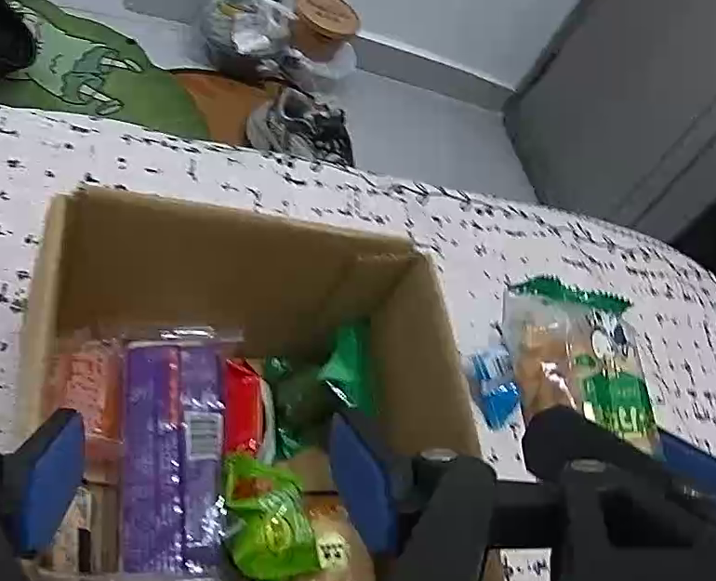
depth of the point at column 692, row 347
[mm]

about 521 millimeters

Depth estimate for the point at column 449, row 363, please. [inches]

about 10.6 inches

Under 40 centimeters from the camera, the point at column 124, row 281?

yes

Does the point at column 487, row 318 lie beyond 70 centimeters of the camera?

no

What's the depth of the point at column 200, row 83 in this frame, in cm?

about 117.5 centimeters

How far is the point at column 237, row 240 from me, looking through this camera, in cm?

about 26.9 centimeters

